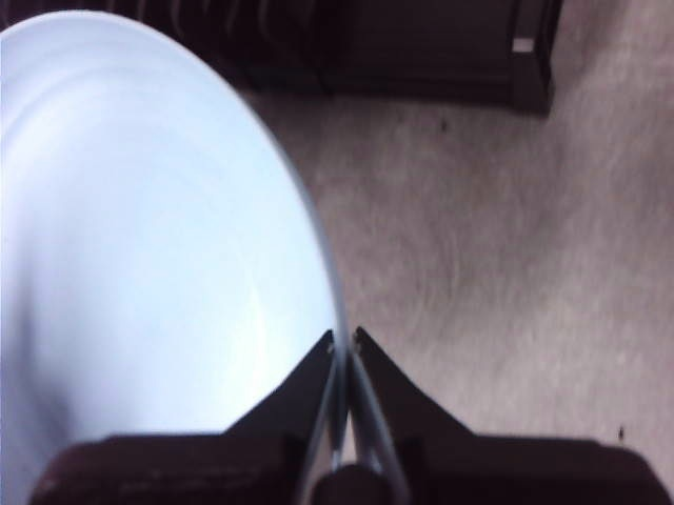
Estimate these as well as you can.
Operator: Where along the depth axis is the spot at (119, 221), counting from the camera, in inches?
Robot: Its depth is about 6.7 inches.
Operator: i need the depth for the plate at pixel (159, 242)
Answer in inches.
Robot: About 6.5 inches from the camera.
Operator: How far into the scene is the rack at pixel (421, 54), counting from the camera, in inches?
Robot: It's about 9.8 inches away.
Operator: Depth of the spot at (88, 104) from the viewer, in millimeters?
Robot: That's 166 millimeters.
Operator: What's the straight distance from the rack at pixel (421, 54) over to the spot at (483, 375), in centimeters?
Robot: I get 16.9 centimeters.
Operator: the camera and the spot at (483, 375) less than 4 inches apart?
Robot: no
